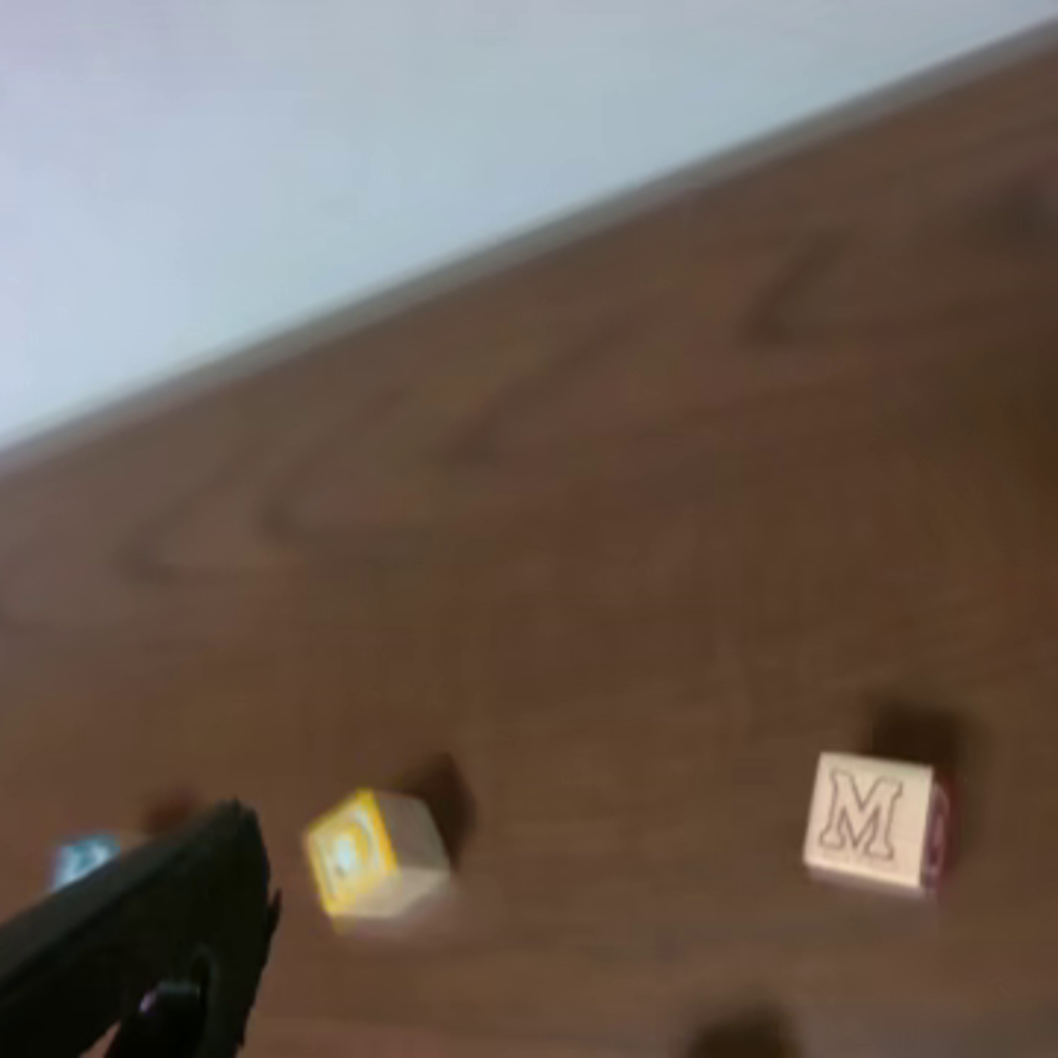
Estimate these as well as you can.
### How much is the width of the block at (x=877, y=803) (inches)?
1.4 in

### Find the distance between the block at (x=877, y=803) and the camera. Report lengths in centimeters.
24.4 cm

